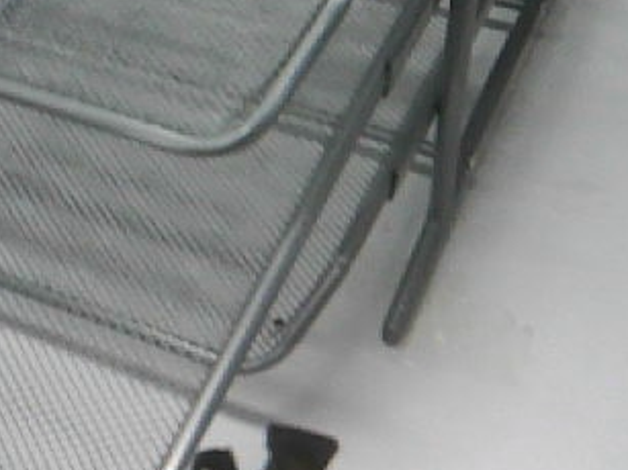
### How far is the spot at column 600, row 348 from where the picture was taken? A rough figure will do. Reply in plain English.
Maybe 414mm.

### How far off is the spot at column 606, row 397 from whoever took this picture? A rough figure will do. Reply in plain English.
Depth: 401mm.

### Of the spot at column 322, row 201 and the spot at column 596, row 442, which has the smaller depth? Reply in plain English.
The spot at column 322, row 201, I think.

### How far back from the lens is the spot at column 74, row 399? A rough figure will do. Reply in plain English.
Maybe 414mm.

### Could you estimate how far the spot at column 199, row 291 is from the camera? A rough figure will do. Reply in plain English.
I'd estimate 437mm.

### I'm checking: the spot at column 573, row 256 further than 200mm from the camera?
yep

